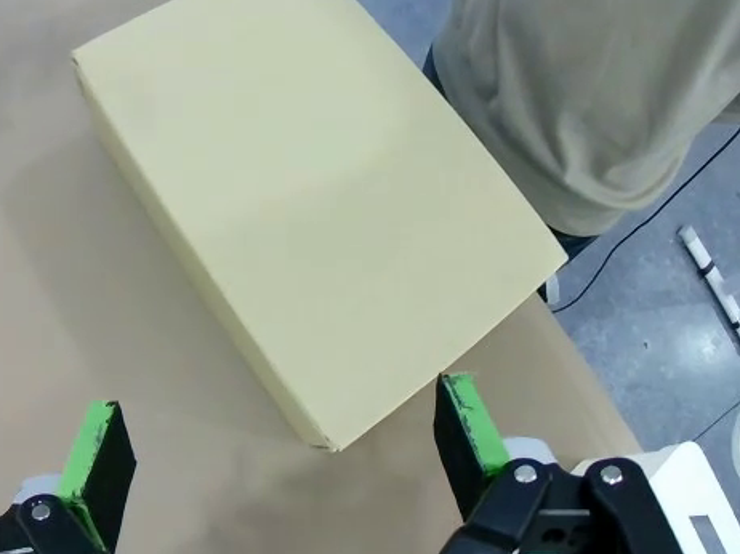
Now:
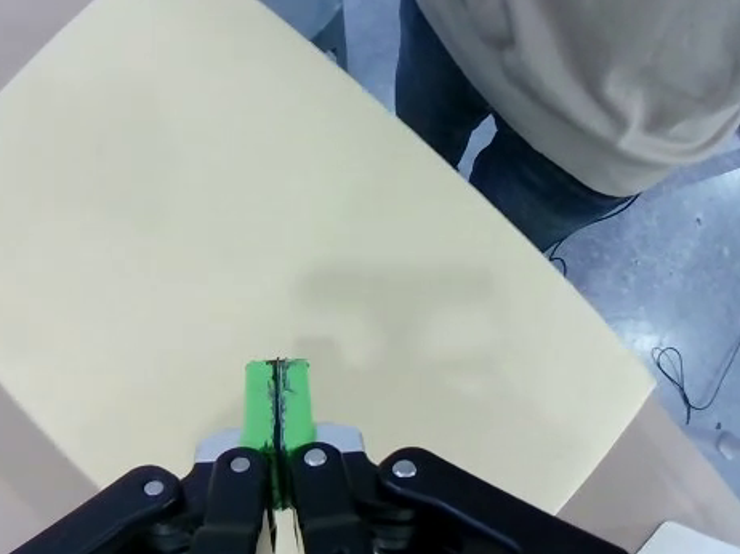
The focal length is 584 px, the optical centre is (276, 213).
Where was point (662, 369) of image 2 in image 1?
hidden
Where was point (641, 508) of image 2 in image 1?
[586, 417]
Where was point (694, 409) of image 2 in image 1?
hidden
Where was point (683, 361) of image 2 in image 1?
hidden
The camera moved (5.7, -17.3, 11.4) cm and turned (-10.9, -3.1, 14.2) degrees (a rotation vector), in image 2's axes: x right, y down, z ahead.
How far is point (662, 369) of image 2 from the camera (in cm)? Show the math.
Same point in image 1: hidden, so can't triangulate
Depth by eye: about 111.0 cm
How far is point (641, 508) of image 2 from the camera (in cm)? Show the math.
Same point in image 1: (586, 417)
Lens distortion: too large to triangulate
Depth by eye: about 29.2 cm
